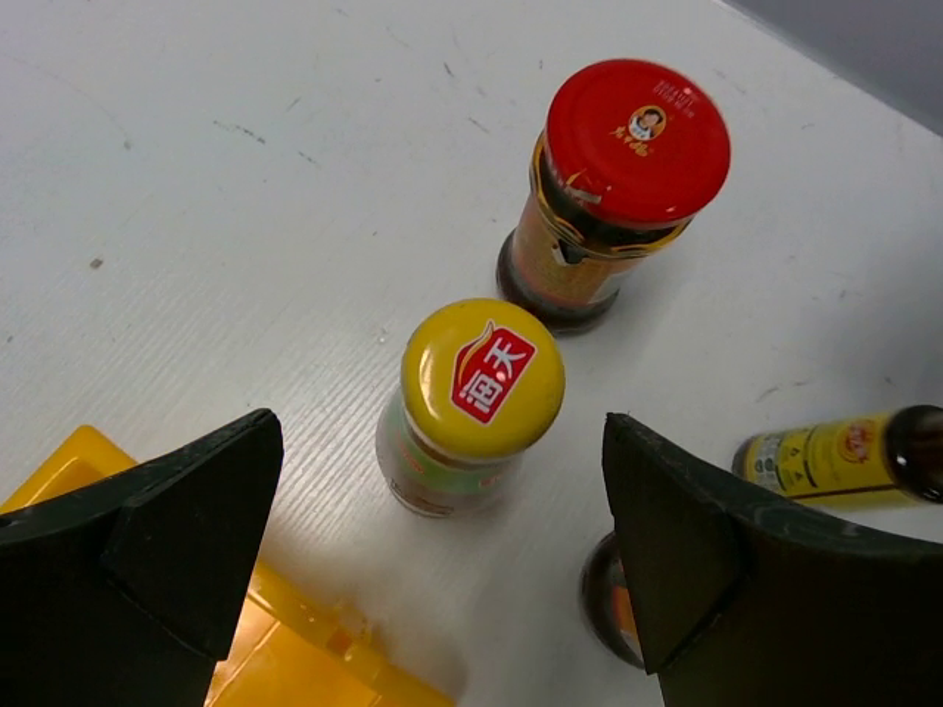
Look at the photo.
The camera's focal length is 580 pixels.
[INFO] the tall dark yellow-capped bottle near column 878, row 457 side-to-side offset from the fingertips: right 0.160 metres
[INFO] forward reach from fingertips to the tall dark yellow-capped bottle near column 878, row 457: 0.026 metres
